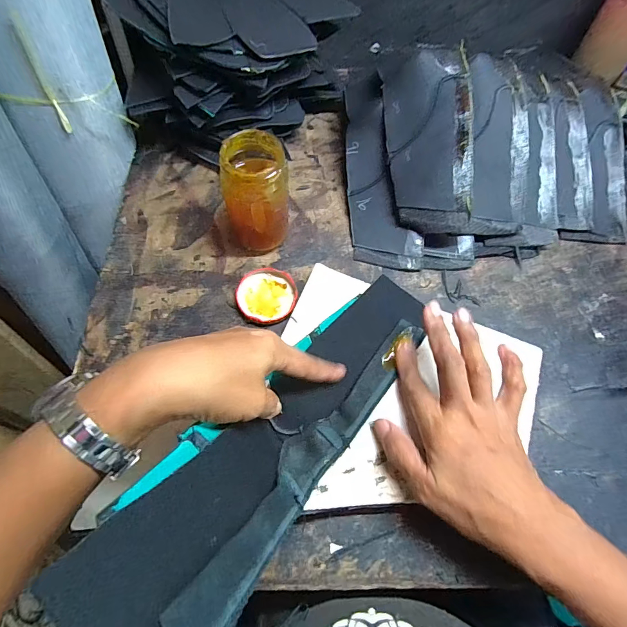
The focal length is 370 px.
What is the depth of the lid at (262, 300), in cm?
37.1
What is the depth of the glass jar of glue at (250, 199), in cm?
35.9
